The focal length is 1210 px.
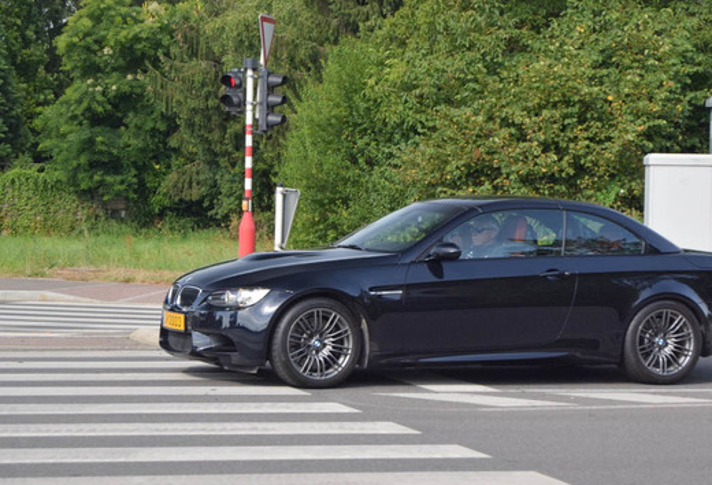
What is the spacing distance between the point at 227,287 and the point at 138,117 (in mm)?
50442

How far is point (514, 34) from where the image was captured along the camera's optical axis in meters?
30.2

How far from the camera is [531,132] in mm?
25829

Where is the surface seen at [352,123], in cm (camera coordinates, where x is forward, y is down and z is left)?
(3221, -316, 9)

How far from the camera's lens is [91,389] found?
9479 millimetres

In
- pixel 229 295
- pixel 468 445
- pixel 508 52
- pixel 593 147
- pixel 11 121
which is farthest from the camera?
pixel 11 121

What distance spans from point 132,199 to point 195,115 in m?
7.51

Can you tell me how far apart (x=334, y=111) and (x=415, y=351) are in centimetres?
2276

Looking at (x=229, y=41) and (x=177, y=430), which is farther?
(x=229, y=41)

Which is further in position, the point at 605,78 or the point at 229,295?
the point at 605,78

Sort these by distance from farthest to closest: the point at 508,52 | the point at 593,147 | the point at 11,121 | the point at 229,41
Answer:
the point at 11,121
the point at 229,41
the point at 508,52
the point at 593,147

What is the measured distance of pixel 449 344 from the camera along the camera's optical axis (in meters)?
9.65

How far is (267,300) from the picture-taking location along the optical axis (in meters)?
9.31

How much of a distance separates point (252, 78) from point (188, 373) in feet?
20.7

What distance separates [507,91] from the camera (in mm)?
26852

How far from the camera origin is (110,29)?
192 feet

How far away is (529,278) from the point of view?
9.90 meters

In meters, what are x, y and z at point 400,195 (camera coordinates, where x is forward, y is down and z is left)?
(28.54, -1.12, -1.05)

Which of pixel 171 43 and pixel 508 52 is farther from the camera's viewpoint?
pixel 171 43

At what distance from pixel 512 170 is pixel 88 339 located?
46.0 feet

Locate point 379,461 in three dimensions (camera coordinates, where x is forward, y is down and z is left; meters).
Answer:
(6.86, 1.25, -0.14)

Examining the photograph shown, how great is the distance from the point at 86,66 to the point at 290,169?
2901 cm

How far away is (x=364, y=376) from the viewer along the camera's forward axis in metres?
10.5
